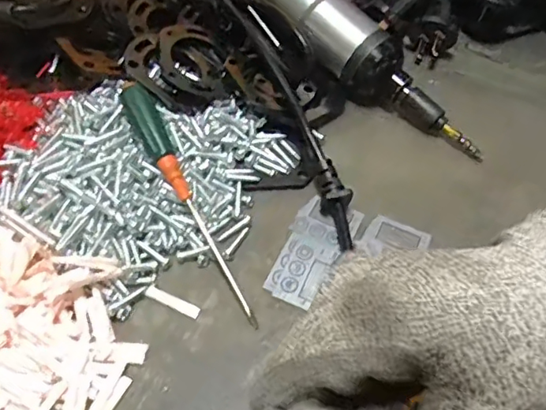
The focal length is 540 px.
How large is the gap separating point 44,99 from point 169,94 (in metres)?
0.07

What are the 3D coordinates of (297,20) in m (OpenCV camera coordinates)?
(0.016, -0.121, 0.356)

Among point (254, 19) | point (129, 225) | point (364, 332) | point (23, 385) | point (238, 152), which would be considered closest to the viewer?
point (364, 332)

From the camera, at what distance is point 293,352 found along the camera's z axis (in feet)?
0.58

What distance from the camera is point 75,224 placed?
27.7cm

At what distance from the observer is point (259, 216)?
308mm

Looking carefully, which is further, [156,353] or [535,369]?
[156,353]

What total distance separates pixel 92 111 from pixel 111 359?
143 millimetres

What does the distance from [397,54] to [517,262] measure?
0.19 metres

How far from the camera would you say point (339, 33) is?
1.139 ft

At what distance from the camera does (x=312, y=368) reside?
17.0 cm

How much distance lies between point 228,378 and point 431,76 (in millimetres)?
245

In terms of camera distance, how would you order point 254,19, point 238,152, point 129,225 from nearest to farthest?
point 129,225 < point 238,152 < point 254,19

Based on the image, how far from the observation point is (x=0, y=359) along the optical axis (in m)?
0.24

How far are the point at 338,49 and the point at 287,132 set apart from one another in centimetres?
6.4

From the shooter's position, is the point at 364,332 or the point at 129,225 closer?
the point at 364,332

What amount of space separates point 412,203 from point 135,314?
6.56 inches

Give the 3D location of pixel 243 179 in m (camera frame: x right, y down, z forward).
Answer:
(-0.017, -0.015, 0.314)

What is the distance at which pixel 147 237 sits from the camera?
0.949 ft

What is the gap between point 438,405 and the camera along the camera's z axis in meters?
0.17

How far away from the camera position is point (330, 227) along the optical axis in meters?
0.30

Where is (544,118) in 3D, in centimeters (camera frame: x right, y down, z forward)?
(17.7, -5.6, 35.4)

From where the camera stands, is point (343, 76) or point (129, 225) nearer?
point (129, 225)
